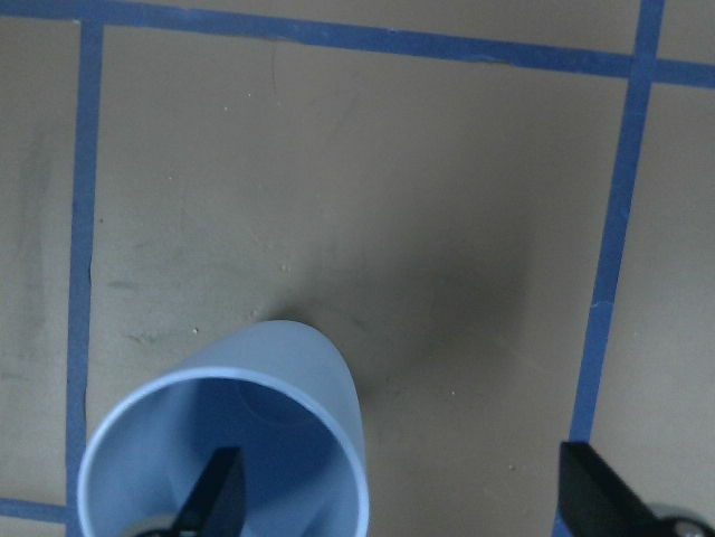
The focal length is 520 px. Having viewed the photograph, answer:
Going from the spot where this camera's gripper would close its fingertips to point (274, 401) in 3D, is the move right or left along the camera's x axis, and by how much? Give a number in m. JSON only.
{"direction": "left", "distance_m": 0.052}

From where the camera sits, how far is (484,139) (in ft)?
0.73

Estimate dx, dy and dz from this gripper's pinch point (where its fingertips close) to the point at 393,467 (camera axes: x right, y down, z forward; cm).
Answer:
(0.3, 3.5, 8.4)

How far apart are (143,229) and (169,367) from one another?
0.212 feet

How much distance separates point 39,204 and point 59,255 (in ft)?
0.08

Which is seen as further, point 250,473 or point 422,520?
point 422,520

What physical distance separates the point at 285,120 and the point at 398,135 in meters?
0.05

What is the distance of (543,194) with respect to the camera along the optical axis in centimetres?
22.4

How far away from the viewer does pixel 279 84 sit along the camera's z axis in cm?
22.2

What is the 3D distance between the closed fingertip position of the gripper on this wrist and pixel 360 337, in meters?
0.08

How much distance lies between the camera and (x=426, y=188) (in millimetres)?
226

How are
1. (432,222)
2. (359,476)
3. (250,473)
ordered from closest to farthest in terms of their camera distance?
(359,476), (250,473), (432,222)

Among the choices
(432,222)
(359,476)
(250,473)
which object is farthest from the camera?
(432,222)

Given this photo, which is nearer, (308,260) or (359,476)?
(359,476)

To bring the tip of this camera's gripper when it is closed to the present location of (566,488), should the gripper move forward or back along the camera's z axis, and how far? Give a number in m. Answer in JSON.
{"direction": "back", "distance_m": 0.019}

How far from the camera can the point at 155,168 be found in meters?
0.23

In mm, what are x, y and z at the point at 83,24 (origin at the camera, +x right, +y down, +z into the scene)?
(-121, -103, 220)

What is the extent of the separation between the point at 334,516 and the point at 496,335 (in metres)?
0.11

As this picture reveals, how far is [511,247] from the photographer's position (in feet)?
0.75

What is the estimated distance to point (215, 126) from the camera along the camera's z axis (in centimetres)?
22.5

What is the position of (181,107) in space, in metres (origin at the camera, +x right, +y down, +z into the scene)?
(-0.079, -0.068, 0.224)

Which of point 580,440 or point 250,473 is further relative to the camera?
point 580,440

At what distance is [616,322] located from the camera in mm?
231

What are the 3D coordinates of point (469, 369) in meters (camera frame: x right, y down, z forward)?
(0.048, 0.048, 0.236)

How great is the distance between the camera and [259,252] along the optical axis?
232 mm

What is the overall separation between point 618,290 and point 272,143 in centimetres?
16.6

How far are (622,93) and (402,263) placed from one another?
0.12 metres
